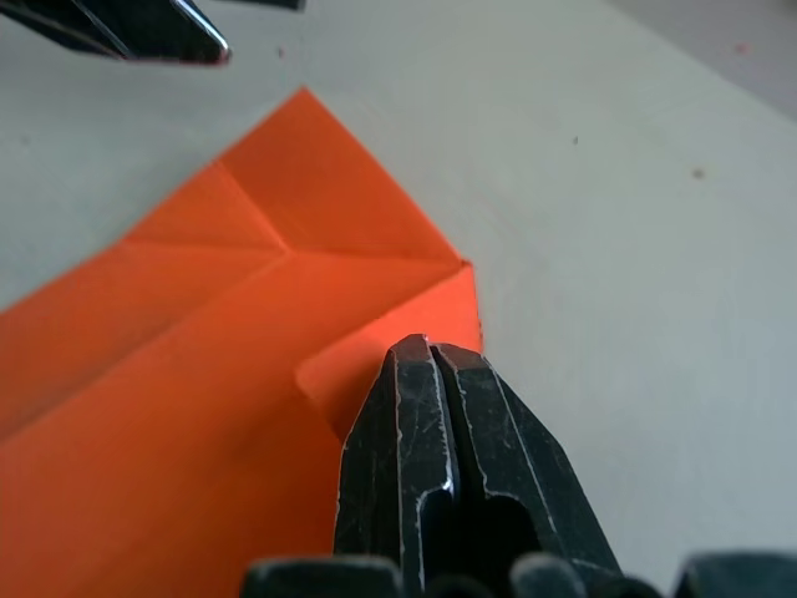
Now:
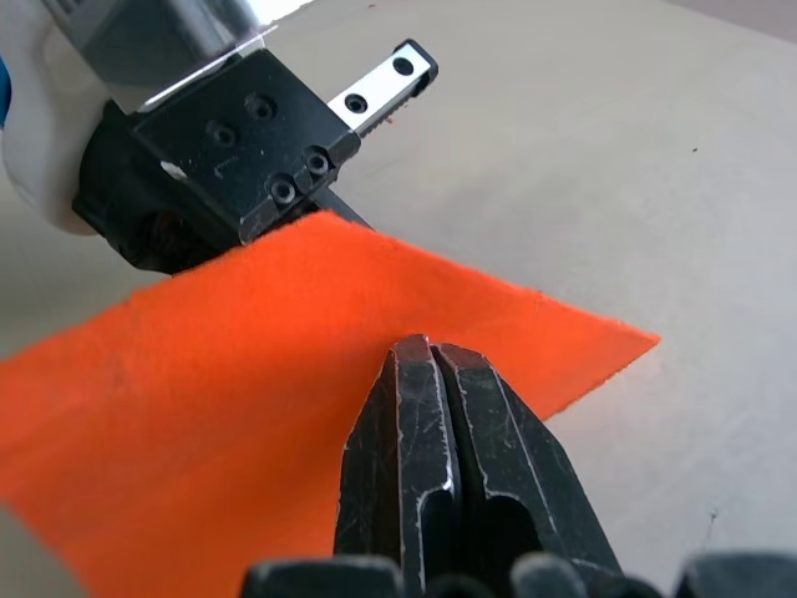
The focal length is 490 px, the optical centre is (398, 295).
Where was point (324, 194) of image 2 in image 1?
moved
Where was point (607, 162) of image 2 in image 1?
[490, 136]
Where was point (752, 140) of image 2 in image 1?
[632, 142]
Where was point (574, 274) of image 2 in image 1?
hidden
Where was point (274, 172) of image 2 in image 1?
moved
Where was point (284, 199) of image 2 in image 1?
moved
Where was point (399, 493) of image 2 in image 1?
on the gripper
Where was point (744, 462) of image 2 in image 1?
hidden
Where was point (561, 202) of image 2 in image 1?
[433, 167]
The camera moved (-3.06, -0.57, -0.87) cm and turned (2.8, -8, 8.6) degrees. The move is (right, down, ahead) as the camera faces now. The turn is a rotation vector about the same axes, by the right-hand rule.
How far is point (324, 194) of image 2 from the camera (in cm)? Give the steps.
Same point in image 1: it moved, so can't triangulate
Depth by eye: about 11.2 cm
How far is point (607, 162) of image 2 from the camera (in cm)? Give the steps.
Same point in image 1: (490, 136)
Lens distortion: small
Without the rotation = (490, 136) rotated by (-2.8, 8, -8.6) degrees = (537, 140)
Shift in x = 537 - 607 = -70 px
Pixels from centre = 537 - 398 = 139 px
Depth = (focal length * move right - pixels from centre * move ahead) / shift = (490 * (-3.06) - 139 * (-0.87)) / (-70) = (-1499.4 - (-120.93)) / (-70) = -1378.47 / (-70) = 19.7 cm
